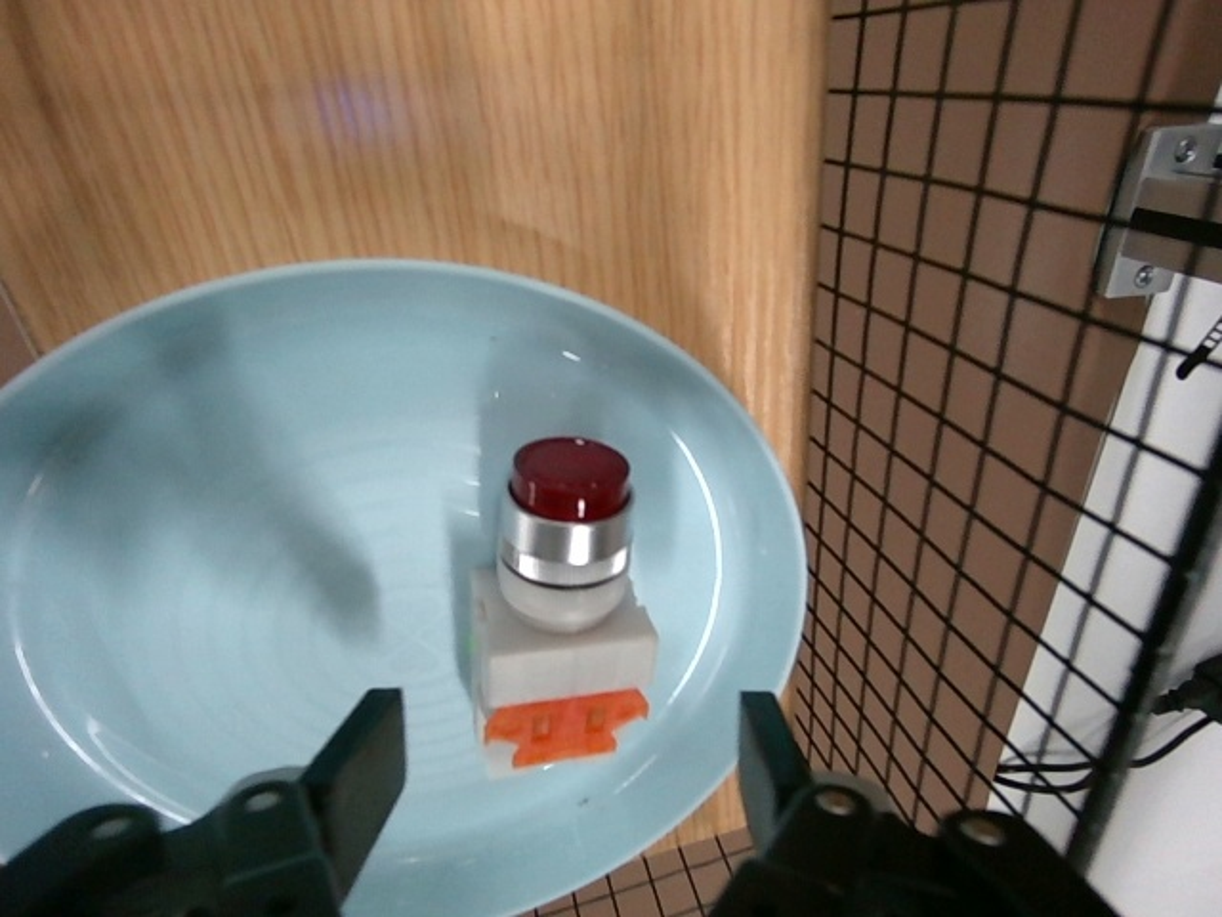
* **the red button seen at (569, 478) breadth:** 2.2 cm
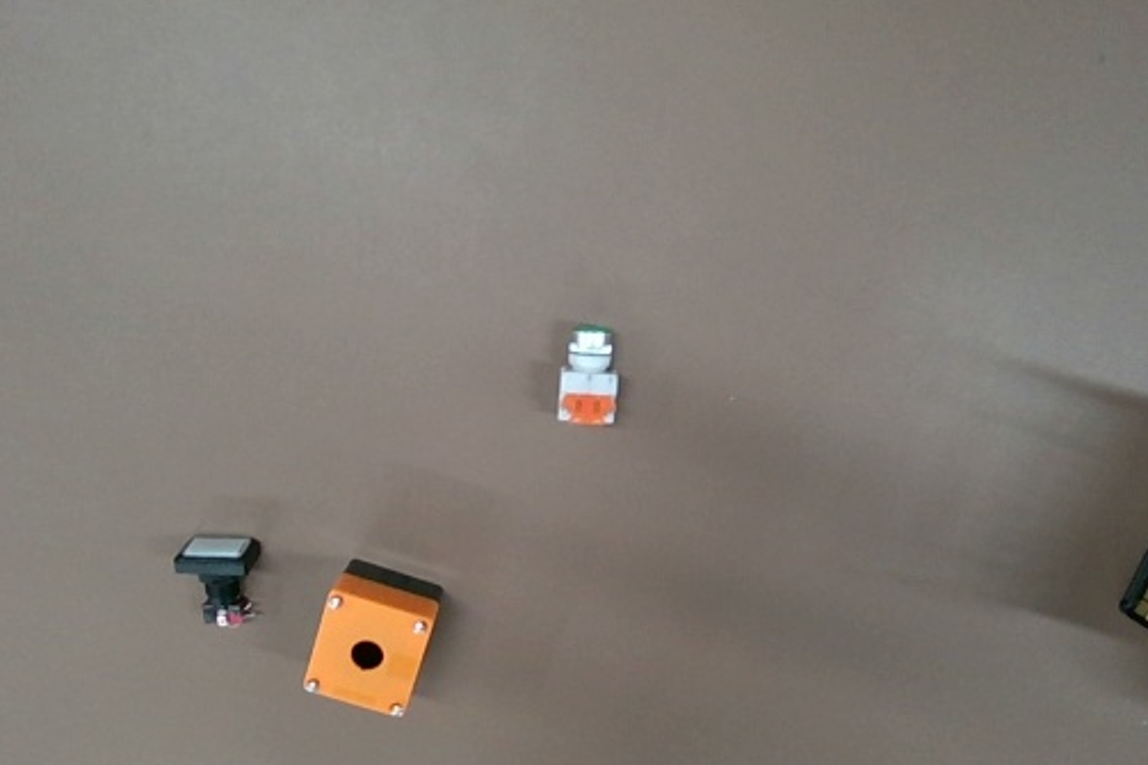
* **the orange box seen at (380, 622) breadth:** 7.0 cm
